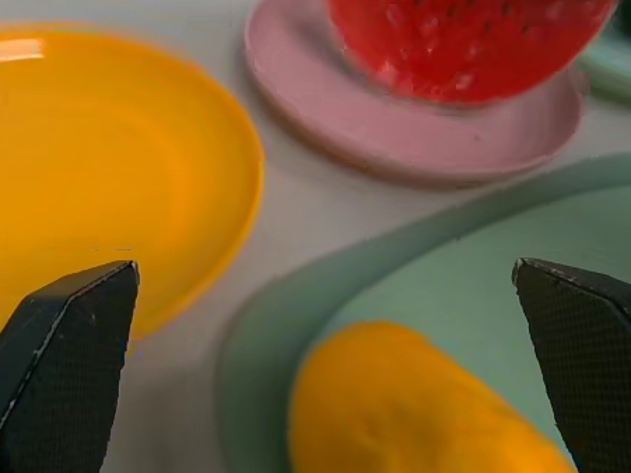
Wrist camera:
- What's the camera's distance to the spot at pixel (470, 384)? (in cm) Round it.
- 15 cm
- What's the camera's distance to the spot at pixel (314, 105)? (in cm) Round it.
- 29 cm
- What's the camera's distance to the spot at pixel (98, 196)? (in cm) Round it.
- 23 cm
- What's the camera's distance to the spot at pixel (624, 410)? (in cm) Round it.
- 7 cm
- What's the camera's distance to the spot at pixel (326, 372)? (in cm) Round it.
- 15 cm
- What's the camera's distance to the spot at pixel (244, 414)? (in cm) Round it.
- 18 cm
